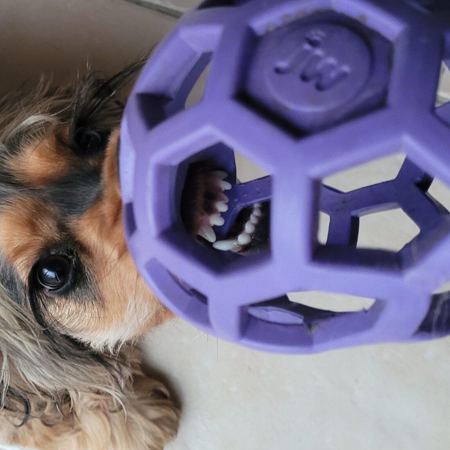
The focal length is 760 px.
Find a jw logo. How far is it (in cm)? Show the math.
Pixel: (313, 63)
Edge pixels: (280, 60), (348, 74)
Span in pixels = √((348 − 280)² + (74 − 60)²) = 69 px
Actual span ≈ 1.4 cm
Depth = focal length × actual span / span in pixels = 760 × 1.4 / 69 = 15.4 cm
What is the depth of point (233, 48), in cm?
16.1
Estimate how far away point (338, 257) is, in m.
0.15
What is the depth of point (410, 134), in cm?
14.1
